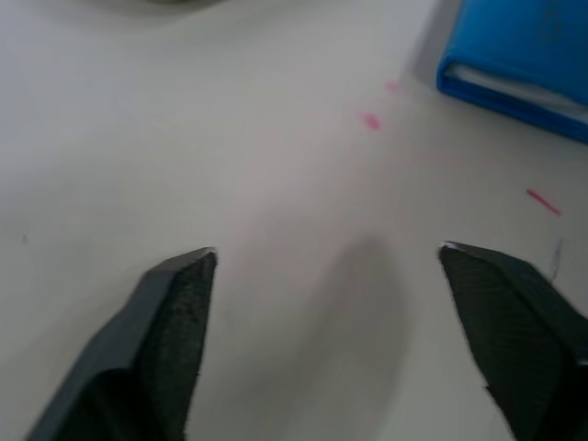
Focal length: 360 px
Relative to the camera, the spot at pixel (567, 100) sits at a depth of sixteen centimetres.
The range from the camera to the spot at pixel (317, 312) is twelve centimetres.
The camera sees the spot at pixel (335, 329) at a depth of twelve centimetres.
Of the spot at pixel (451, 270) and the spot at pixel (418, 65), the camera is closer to the spot at pixel (451, 270).
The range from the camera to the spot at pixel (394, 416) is eleven centimetres.
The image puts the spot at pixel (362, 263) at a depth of thirteen centimetres.
